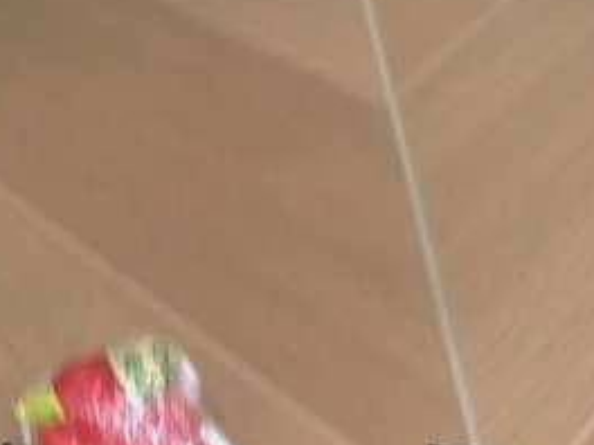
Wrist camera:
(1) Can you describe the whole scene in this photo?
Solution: A brown, wood-like surface with angled planks and a pale line running down it fills most of the view. In the bottom-left corner, a blurry, shiny object that is mostly red with white, green and yellow patches is partly in view.
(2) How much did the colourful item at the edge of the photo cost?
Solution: Can't tell from the photo.
(3) Please report the distance between the lens and the crumpled red-and-white wrapper at (x=138, y=439). Report lengths in centimetres. Number only.
Solution: 24.2
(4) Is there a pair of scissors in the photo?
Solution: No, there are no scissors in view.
